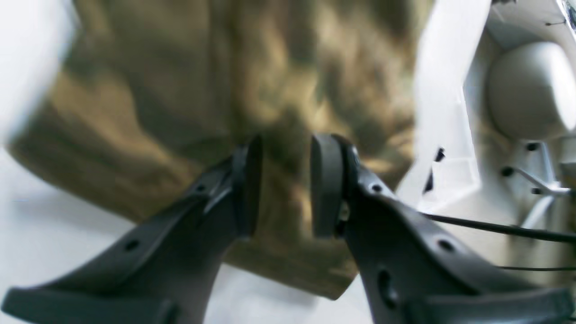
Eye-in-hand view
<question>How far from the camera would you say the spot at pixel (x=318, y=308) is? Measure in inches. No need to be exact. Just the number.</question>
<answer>7</answer>
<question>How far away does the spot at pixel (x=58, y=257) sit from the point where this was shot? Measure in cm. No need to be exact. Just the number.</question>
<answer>11</answer>
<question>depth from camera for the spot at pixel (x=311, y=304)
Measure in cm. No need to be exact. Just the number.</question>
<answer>18</answer>
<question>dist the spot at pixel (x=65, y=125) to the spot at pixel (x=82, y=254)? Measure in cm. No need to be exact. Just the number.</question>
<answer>7</answer>
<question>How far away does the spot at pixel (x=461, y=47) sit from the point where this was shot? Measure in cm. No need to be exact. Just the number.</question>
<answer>23</answer>
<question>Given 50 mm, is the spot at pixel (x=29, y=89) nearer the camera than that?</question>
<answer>no</answer>
